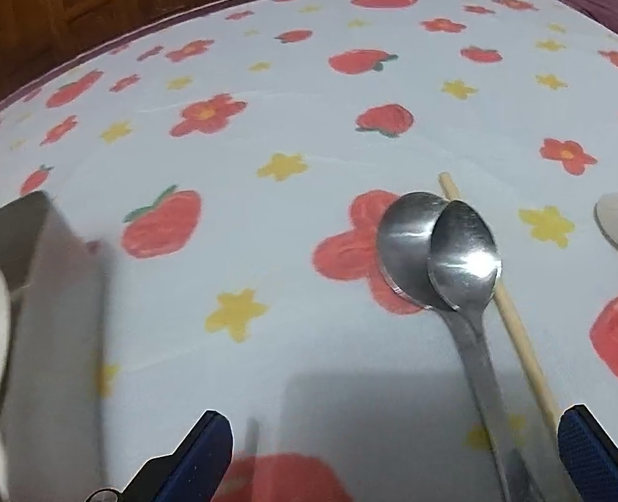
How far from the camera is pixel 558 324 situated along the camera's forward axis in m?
0.141

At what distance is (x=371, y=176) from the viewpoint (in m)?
0.212

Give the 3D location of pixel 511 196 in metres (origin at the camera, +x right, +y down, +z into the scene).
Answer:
(0.100, -0.029, 0.189)

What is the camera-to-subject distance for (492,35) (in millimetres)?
330

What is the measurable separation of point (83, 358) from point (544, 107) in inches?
12.04

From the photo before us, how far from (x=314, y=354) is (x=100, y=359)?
3.98 inches

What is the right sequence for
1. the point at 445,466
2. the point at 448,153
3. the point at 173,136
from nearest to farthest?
the point at 445,466
the point at 448,153
the point at 173,136

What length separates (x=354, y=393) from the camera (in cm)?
14.1

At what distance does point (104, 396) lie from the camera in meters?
0.158

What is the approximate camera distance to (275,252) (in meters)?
0.190

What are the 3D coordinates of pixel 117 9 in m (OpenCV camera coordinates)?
(-0.579, -0.686, 0.945)

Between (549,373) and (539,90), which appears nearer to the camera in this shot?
(549,373)

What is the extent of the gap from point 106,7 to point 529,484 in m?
1.320

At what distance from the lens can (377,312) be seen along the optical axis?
6.30 inches

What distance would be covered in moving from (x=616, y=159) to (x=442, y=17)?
25.9cm

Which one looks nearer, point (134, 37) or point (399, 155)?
point (399, 155)

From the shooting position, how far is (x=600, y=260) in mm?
155

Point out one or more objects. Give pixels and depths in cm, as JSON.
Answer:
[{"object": "metal tray", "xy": [59, 270], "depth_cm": 15.4}]
